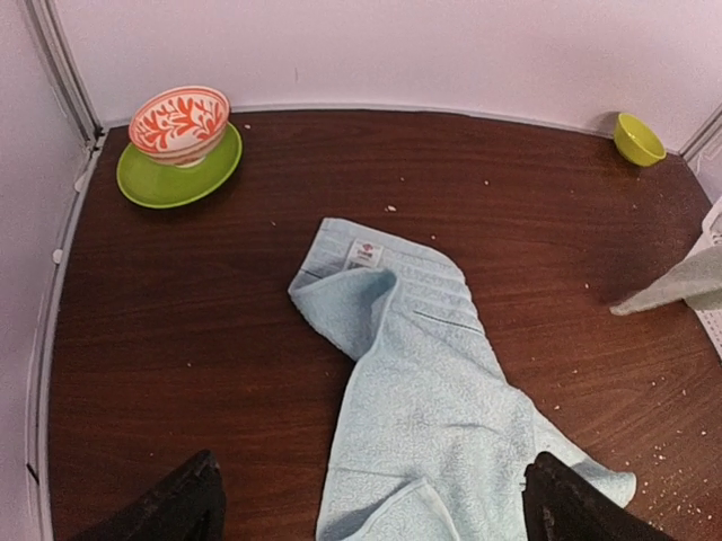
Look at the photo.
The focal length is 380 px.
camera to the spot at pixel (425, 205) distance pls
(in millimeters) 418
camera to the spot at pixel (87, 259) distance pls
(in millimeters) 323
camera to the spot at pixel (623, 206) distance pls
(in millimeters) 491
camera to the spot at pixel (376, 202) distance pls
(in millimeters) 409
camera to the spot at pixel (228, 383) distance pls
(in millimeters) 298
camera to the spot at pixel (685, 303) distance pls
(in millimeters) 429
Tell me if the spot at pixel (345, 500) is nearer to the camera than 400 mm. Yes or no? yes
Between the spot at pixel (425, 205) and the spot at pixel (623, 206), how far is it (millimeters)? 338
